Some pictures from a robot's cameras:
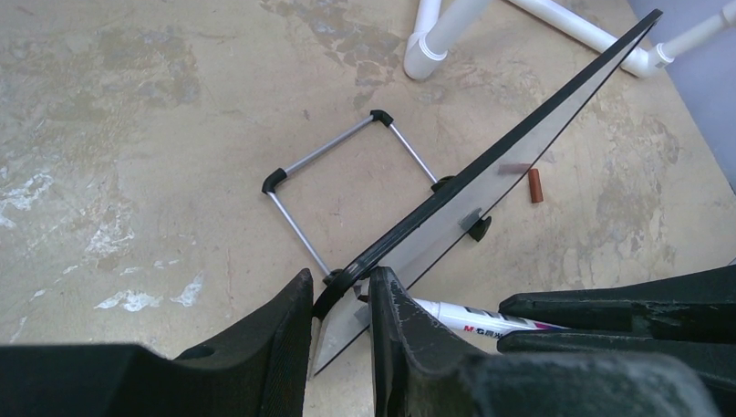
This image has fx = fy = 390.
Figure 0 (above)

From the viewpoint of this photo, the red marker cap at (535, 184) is 45.6 centimeters away.
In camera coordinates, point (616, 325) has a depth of 15.2 centimeters.
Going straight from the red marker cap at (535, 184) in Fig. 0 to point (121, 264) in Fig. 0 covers 42.0 centimeters.
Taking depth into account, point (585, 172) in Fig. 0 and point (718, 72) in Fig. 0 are 35.8 centimeters apart.
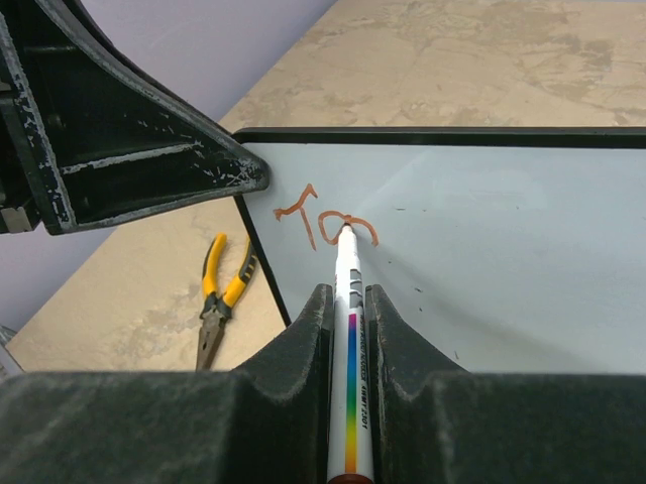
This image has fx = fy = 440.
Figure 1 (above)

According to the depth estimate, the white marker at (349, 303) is 13.6 centimeters from the camera.
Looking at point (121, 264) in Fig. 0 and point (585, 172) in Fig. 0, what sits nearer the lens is point (121, 264) in Fig. 0.
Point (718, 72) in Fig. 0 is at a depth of 62.7 centimeters.
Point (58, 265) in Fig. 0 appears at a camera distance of 27.7 centimeters.
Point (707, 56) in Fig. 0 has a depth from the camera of 63.4 centimeters.
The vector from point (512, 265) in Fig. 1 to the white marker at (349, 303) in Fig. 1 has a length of 8.7 centimeters.
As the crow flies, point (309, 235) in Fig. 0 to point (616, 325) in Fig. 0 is 24.9 centimeters.
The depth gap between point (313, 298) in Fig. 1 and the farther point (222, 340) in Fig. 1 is 27.4 centimeters.
